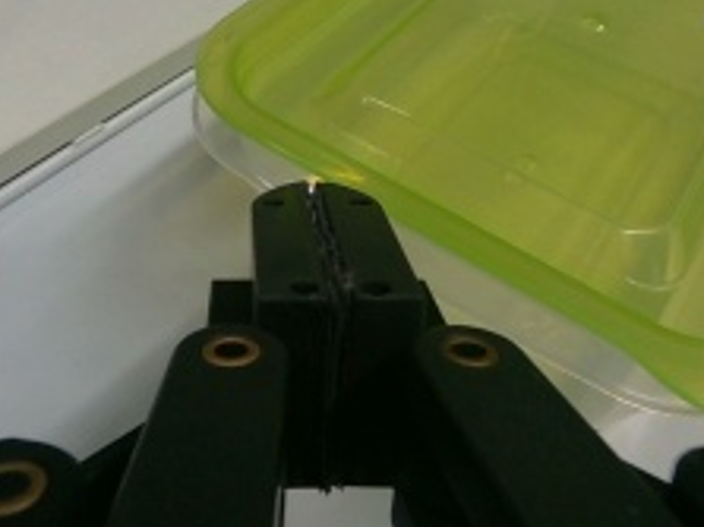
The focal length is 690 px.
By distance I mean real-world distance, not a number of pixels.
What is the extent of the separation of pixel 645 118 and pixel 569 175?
0.101 feet

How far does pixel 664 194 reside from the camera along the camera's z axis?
0.183 meters

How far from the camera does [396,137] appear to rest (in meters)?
0.176

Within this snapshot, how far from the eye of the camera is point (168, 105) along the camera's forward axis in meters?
0.186

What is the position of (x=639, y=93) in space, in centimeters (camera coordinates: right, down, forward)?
(7.8, -4.7, 19.9)

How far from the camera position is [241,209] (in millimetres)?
168

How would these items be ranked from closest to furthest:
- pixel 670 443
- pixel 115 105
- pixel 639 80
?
pixel 670 443 < pixel 115 105 < pixel 639 80

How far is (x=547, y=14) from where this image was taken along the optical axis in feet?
0.691

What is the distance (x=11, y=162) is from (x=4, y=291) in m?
0.032

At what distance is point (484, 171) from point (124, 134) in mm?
95

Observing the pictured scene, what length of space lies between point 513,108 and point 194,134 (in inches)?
3.42

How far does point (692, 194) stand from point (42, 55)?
171mm

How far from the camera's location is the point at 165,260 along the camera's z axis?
0.510 ft

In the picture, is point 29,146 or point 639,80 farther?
point 639,80

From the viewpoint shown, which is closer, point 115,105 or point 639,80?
point 115,105

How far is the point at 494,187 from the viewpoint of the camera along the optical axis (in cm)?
17.6

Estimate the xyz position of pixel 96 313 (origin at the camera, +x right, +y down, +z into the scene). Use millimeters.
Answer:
(-56, 11, 145)

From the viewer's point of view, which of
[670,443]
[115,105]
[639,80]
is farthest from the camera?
[639,80]

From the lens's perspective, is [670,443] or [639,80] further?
[639,80]

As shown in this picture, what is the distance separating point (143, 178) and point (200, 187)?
0.049ft

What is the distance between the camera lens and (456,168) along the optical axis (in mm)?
176

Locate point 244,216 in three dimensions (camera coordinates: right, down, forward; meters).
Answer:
(-0.027, -0.012, 0.167)

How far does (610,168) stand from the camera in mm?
186
